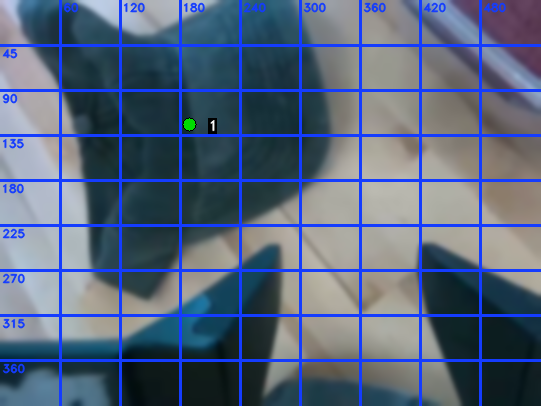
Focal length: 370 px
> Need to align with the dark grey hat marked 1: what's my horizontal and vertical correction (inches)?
left: 3.2 inches and up: 1.0 inches
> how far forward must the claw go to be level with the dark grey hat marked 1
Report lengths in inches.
3.9 inches
